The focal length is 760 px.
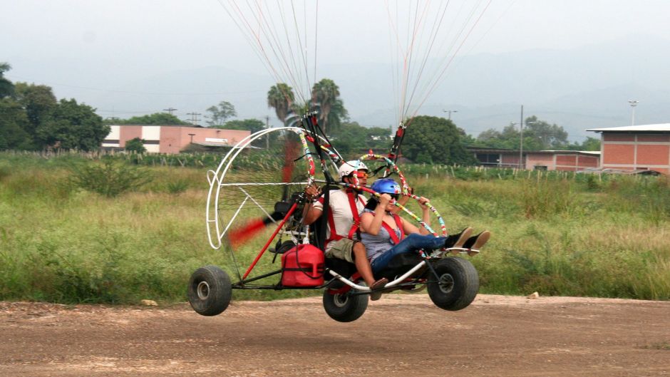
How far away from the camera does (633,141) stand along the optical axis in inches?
2547

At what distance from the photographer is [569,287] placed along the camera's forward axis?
12492 millimetres

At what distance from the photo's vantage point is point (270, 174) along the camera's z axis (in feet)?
27.6

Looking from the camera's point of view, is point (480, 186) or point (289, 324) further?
point (480, 186)

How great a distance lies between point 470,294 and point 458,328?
2901mm

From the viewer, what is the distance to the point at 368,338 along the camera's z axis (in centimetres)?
841

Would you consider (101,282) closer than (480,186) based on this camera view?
Yes

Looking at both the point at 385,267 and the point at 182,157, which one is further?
the point at 182,157

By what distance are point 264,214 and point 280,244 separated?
382 millimetres

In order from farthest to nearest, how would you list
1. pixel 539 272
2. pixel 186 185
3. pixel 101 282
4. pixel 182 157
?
pixel 182 157
pixel 186 185
pixel 539 272
pixel 101 282

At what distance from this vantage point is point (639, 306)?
36.2 feet

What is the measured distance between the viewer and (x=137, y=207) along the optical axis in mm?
19172

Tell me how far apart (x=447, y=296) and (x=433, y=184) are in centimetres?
2265

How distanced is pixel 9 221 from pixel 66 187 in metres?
6.86

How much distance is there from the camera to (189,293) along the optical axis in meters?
7.95

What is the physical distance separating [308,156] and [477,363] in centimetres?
258

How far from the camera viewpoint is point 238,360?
22.6 feet

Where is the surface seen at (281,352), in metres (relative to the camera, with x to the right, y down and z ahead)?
(-0.51, 1.59, 7.40)

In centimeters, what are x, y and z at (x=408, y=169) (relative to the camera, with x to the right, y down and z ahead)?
(447, -118, 4672)

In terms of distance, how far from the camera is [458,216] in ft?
65.0

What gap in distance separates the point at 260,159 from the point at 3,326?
3316 mm

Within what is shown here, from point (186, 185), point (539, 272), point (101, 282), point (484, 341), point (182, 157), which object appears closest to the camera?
point (484, 341)

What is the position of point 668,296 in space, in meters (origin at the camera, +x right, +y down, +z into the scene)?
(5.17, 1.68, 11.85)
